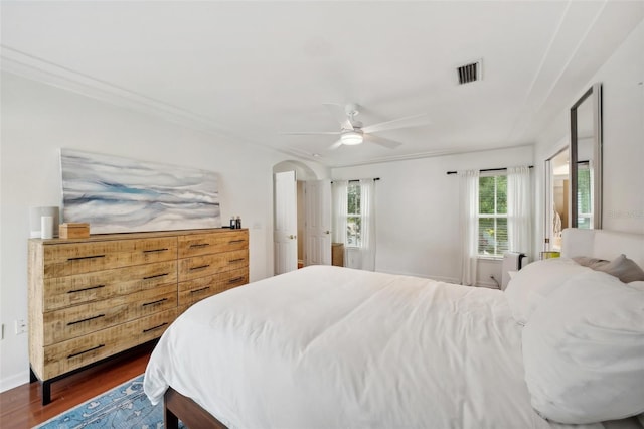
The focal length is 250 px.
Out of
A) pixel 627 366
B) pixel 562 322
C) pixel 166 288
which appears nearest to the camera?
pixel 627 366

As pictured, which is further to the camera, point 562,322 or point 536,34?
point 536,34

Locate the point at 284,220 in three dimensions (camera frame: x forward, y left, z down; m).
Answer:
(4.47, 0.69, 0.10)

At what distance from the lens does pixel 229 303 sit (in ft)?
5.01

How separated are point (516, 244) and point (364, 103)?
3477mm

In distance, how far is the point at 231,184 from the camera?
3615mm

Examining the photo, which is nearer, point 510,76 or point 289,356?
point 289,356

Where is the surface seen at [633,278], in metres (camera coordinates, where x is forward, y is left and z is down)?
(1.12, -1.42, 0.29)

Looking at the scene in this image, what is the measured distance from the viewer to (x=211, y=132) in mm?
3322

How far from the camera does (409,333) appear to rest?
119cm

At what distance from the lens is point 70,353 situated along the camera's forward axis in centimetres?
186

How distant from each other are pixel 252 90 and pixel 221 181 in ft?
5.22

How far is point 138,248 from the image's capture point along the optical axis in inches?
87.1

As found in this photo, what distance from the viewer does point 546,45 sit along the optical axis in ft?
5.41

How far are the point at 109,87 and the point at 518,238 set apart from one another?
219 inches

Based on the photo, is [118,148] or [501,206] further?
[501,206]

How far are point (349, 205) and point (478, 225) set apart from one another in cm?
249

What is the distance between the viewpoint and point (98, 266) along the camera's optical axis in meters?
1.98

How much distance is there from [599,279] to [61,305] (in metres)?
3.12

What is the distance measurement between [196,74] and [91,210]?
5.20 ft

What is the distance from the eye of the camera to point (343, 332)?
3.97 ft

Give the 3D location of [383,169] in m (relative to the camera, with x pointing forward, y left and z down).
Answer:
(5.16, -1.30, -0.94)

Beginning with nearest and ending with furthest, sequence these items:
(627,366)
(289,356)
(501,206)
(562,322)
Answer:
(627,366)
(562,322)
(289,356)
(501,206)
